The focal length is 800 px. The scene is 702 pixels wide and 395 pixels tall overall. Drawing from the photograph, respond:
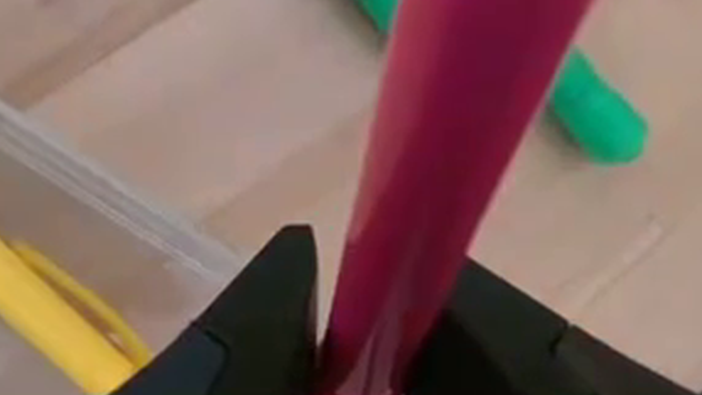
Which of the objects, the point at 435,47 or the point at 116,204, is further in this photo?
the point at 116,204

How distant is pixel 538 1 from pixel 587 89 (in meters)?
0.20

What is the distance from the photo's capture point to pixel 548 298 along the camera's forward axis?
256mm

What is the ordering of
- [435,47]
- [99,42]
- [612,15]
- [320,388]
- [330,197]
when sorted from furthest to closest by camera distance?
1. [612,15]
2. [330,197]
3. [99,42]
4. [320,388]
5. [435,47]

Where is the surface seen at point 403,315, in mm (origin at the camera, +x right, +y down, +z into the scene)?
(5, 10, 73)

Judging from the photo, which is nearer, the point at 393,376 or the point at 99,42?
the point at 393,376

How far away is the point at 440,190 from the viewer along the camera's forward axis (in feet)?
0.18

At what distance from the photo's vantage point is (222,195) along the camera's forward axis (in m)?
0.20

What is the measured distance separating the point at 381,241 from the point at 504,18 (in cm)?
2.5

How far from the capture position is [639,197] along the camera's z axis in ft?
0.87

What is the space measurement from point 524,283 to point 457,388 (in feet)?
0.58

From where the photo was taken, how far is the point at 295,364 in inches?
2.90

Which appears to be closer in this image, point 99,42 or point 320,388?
point 320,388

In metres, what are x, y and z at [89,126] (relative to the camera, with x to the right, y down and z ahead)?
(-0.063, -0.017, 0.185)

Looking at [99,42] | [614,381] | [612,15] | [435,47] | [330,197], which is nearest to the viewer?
[435,47]

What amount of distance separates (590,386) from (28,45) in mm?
152

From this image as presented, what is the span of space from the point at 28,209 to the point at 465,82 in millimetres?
158

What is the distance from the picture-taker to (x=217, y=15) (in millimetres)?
194

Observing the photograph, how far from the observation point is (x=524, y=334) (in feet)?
0.25

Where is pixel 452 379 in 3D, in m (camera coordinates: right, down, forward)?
(0.010, 0.018, 0.081)

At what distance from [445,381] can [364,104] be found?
0.14m

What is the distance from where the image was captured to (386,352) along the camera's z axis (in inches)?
3.11

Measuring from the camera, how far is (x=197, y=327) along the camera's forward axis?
76 mm
